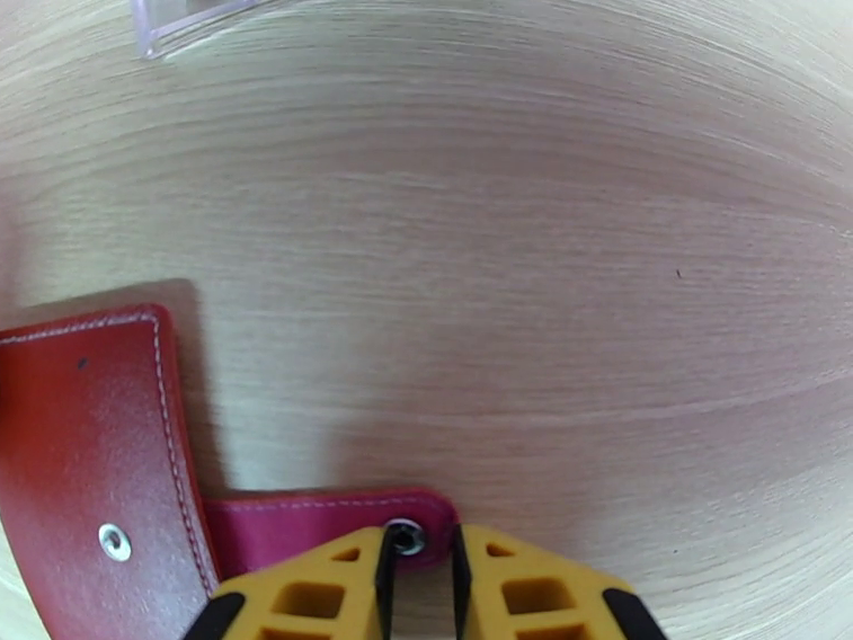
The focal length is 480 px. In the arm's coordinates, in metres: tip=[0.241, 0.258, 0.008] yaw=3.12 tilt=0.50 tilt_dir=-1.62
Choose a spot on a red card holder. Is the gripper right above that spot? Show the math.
Red card holder: pixel (109, 524)
Where the gripper would land: (428, 543)
Offset right in the picture ≈ -0.073 m
Offset up in the picture ≈ 0.000 m
Picture right, in the arm's axes = (cos(yaw), sin(yaw)) = (cos(3.12), sin(3.12)) = (-1.000, 0.022)
Picture up, in the arm's axes = (-sin(yaw), cos(yaw)) = (-0.022, -1.000)
Move = offset right * picture right + offset up * picture up = -0.073 * (-1.000, 0.022) + 0.000 * (-0.022, -1.000) = (0.073, -0.002) m
New position = tip + move = (0.241, 0.258) + (0.073, -0.002) = (0.314, 0.256) m
Length of the move = sqrt(0.073^2 + (-0.002)^2) = 0.073 m
Lined up (within 0.02 m)? 0.073 >= 0.02, so no
